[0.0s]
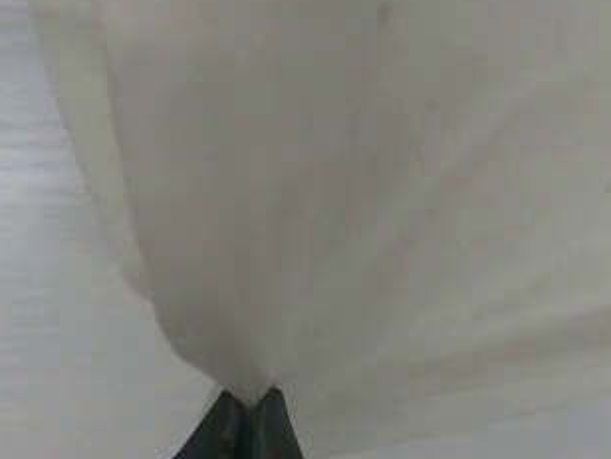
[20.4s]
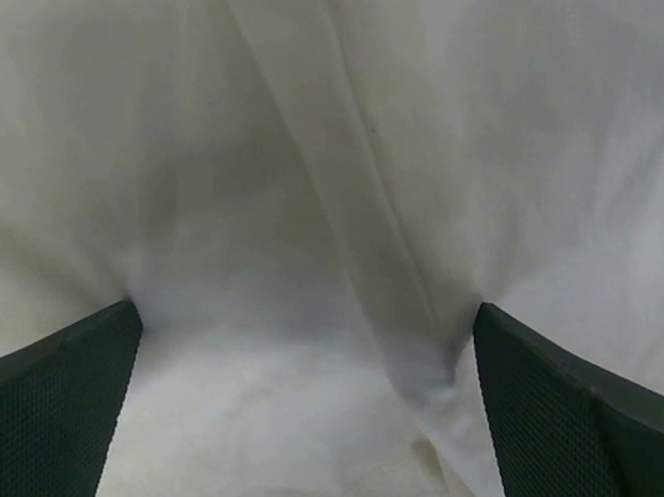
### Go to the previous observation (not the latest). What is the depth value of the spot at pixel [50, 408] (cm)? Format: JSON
{"answer_cm": 21}

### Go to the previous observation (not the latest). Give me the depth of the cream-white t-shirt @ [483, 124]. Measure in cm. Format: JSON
{"answer_cm": 18}

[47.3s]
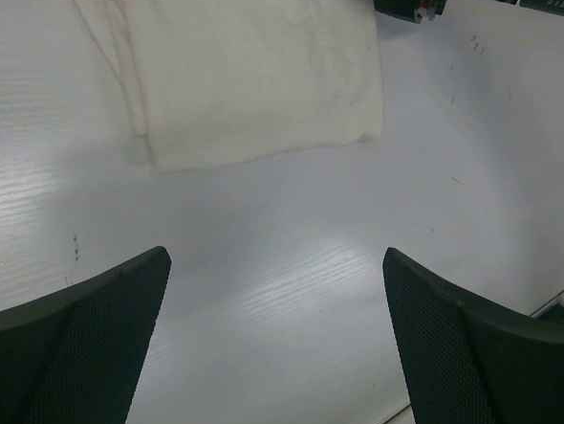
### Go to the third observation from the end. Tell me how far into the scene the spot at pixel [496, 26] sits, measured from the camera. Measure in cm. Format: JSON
{"answer_cm": 17}

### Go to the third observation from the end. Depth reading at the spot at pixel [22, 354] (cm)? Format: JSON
{"answer_cm": 20}

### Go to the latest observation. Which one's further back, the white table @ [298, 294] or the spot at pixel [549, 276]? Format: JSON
{"answer": "spot at pixel [549, 276]"}

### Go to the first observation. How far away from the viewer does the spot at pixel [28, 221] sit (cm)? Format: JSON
{"answer_cm": 18}

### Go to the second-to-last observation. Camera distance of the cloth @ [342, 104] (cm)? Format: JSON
{"answer_cm": 12}

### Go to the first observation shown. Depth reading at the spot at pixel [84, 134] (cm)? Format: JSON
{"answer_cm": 17}

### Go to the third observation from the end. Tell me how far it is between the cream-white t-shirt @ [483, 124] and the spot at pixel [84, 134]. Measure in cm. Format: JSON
{"answer_cm": 9}

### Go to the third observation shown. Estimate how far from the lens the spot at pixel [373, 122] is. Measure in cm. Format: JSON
{"answer_cm": 36}

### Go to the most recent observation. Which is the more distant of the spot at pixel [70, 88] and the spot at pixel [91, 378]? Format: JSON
{"answer": "spot at pixel [70, 88]"}

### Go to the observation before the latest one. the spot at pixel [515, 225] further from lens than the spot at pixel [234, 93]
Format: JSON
{"answer": true}

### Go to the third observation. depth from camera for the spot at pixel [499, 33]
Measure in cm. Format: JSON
{"answer_cm": 48}

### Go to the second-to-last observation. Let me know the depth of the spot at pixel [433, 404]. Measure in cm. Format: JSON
{"answer_cm": 17}

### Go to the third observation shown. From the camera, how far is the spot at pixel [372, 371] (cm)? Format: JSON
{"answer_cm": 41}

